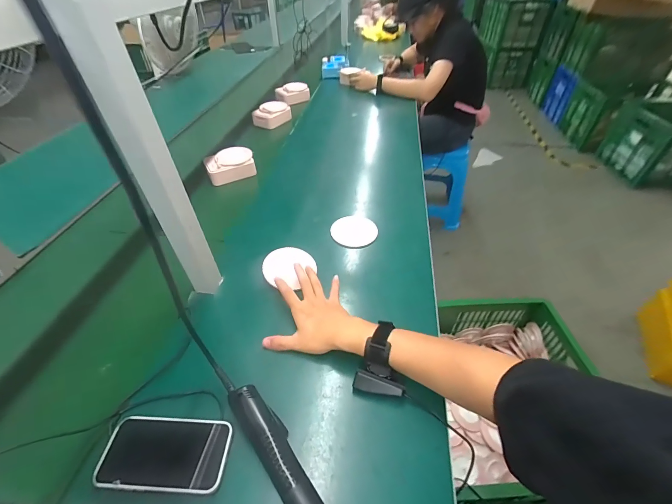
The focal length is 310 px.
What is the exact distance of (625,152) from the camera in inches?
68.85

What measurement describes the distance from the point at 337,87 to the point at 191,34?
2.489 feet

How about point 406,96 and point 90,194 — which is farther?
point 406,96

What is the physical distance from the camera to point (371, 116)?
1.33 meters

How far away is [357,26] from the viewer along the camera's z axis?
191.7cm

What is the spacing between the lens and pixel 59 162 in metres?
0.85

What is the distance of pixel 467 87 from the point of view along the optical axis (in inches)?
50.84

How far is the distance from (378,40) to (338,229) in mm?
1721

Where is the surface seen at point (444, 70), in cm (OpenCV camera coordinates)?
(41.0, -68.8, 117.6)

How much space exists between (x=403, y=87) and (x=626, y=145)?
146.9 cm

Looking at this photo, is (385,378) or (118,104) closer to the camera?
(118,104)

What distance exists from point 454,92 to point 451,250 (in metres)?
0.71

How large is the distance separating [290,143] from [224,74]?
842mm

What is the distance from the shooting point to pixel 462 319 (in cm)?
97.1

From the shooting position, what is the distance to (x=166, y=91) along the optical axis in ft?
4.74

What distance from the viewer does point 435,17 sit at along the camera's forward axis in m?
1.21

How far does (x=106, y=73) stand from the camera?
1.081 ft

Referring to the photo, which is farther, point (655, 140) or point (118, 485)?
point (655, 140)

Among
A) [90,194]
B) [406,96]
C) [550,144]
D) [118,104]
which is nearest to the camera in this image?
[118,104]

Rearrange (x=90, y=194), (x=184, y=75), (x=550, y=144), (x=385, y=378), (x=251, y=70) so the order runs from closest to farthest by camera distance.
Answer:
1. (x=385, y=378)
2. (x=90, y=194)
3. (x=184, y=75)
4. (x=251, y=70)
5. (x=550, y=144)

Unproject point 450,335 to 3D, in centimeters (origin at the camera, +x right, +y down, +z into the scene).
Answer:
(36.6, 26.8, 99.5)

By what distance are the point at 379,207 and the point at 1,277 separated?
4.316 feet

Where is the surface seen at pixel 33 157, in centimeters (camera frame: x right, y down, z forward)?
(-79.7, -24.9, 81.7)
